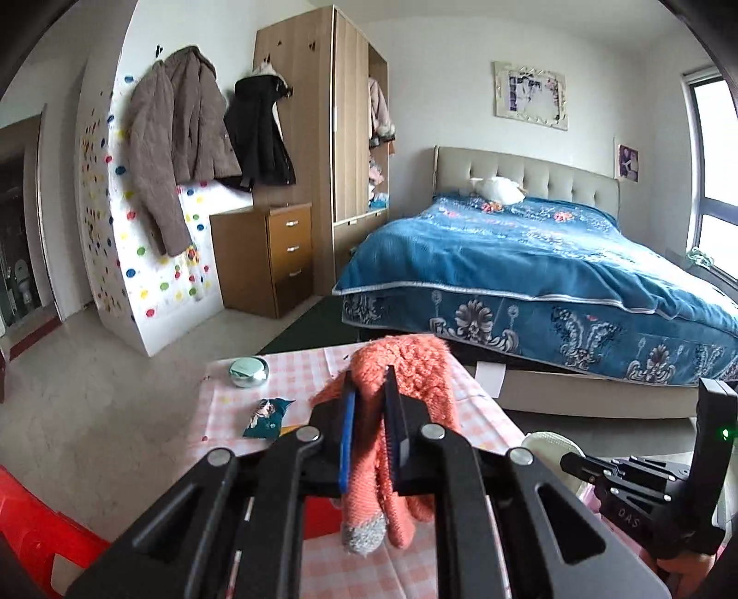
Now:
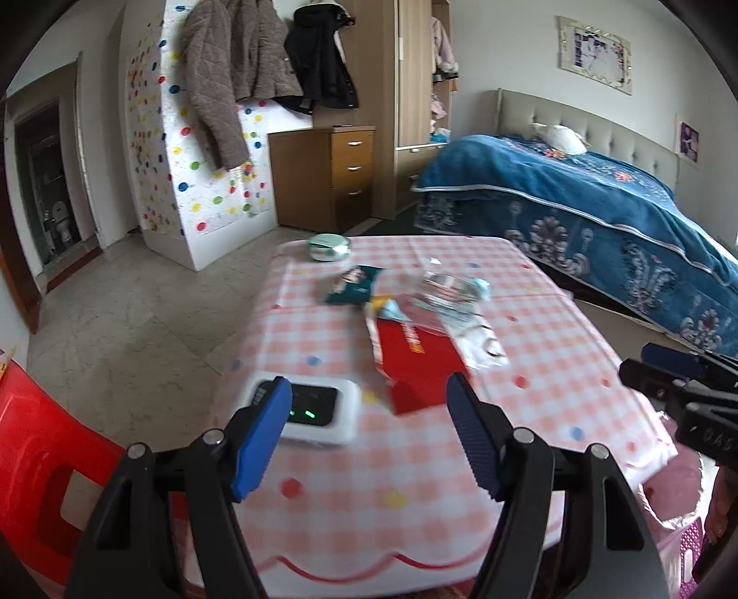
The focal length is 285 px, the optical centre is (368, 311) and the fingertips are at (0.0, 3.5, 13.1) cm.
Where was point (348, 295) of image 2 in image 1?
[260, 430]
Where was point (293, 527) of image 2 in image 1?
out of view
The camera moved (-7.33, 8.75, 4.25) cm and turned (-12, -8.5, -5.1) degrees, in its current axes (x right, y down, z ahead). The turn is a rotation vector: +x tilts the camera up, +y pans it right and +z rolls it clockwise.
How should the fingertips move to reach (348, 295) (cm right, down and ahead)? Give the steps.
Match in image 1: (260, 430)
Lens distortion: too large to triangulate
Depth by eye ≈ 32.2 cm
Right of the camera = (x - centre x) * depth / focal length = (348 - 368) * 32.2 / 285 = -2.3 cm
Down from the camera = (y - centre y) * depth / focal length = (295 - 311) * 32.2 / 285 = -1.8 cm
From the fingertips = (right, down, depth) - fingertips = (-2.3, -1.8, 32.2) - (0.0, 3.5, 13.1) = (-2.3, -5.3, 19.1) cm
If I closed now, would that point be between the fingertips? no
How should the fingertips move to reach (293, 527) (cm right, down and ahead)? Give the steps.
Match in image 1: out of view, so can't triangulate
Depth by eye ≈ 13.9 cm
Right of the camera ≈ -4.8 cm
Down from the camera ≈ 13.9 cm
From the fingertips = (right, down, depth) - fingertips = (-4.8, 13.9, 13.9) - (0.0, 3.5, 13.1) = (-4.8, 10.4, 0.8) cm
If I closed now, would that point be between the fingertips? no
